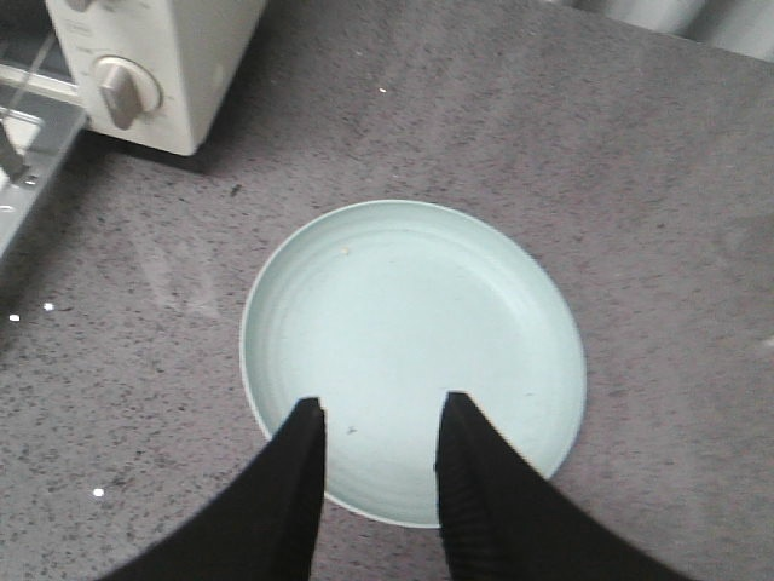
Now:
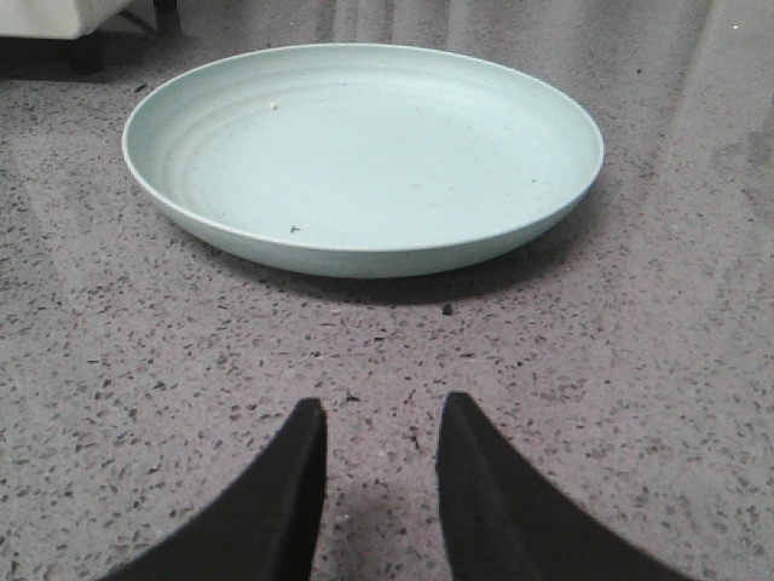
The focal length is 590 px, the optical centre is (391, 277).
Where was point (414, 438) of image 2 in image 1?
out of view
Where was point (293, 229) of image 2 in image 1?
[350, 430]
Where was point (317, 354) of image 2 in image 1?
[355, 561]
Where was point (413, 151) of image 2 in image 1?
[448, 336]
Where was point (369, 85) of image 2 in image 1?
[427, 233]
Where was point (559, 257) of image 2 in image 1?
hidden
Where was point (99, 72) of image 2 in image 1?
[198, 152]
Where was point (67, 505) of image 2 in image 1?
out of view
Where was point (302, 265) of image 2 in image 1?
[356, 504]
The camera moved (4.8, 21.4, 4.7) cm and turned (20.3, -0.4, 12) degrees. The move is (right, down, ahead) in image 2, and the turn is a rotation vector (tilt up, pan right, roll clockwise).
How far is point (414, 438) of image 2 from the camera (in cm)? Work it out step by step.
Same point in image 1: out of view, so can't triangulate
Depth ≈ 16.3 cm
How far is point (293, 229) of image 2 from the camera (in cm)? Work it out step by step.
Same point in image 1: (350, 430)
Lens distortion: small
Corrected for the turn = (350, 430) rotated by (-20.3, 0.4, -12) degrees = (410, 692)
Parallax in y = 692 - 229 = 463 px
Pixels from centre = 692 - 277 = 415 px
Depth = (focal length * move down - pixels from centre * move ahead) / parallax = (590 * 21.4 - 415 * 4.7) / 463 = (12626 - 1950.5) / 463 = 10675.5 / 463 = 23.1 cm
